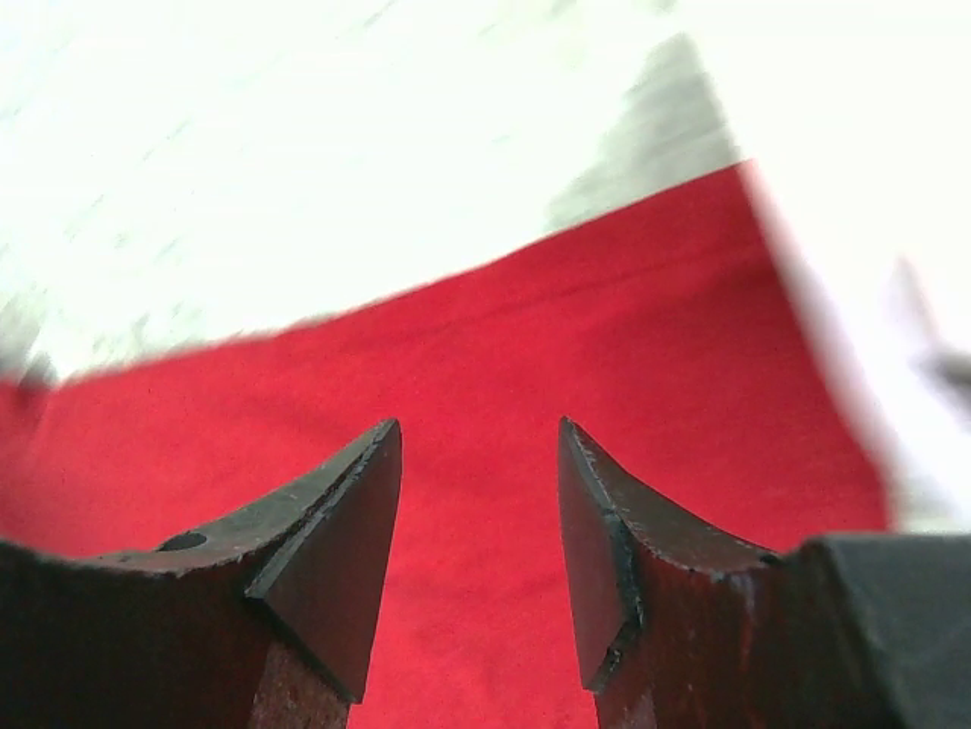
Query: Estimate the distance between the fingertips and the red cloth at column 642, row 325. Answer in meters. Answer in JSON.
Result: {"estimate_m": 0.083}
